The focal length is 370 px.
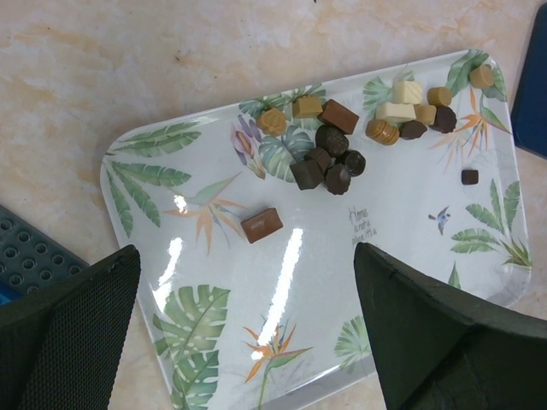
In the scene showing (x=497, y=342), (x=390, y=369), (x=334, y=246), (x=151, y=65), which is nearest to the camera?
(x=497, y=342)

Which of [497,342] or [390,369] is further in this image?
[390,369]

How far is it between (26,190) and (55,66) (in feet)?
0.347

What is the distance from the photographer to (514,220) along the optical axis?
0.468 meters

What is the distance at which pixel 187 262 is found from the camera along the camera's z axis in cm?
33.7

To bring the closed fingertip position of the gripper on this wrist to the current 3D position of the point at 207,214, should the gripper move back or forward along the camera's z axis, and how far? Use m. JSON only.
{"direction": "forward", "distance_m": 0.191}

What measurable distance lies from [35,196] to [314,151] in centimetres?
24.9

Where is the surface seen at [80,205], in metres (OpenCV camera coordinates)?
(-0.165, 0.000, 0.305)

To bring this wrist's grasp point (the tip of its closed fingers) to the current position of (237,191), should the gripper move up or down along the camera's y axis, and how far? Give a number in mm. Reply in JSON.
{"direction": "up", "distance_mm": 32}

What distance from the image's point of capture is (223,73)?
34.1 cm

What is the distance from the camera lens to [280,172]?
36.1cm

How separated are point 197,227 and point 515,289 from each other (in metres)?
0.403

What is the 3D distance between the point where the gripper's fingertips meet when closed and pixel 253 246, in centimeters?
20.9

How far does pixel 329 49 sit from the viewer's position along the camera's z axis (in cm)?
37.8

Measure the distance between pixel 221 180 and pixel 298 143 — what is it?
0.085m

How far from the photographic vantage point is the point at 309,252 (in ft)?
1.238

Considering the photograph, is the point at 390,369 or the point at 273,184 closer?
the point at 390,369

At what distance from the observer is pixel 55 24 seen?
28.8 centimetres

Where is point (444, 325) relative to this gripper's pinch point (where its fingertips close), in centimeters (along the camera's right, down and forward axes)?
(4.8, 0.7, -6.5)

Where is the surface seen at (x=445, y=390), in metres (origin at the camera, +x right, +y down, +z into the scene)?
(0.038, 0.041, 0.084)

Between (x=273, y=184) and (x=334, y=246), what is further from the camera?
(x=334, y=246)

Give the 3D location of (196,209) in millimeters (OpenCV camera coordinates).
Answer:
(-71, 4, 336)

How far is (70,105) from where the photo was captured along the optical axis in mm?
296

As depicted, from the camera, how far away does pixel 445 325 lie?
0.083 m

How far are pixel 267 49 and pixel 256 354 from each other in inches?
11.81

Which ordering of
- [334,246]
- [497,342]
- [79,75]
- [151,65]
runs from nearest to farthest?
1. [497,342]
2. [79,75]
3. [151,65]
4. [334,246]

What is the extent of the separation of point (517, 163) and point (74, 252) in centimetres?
51.3
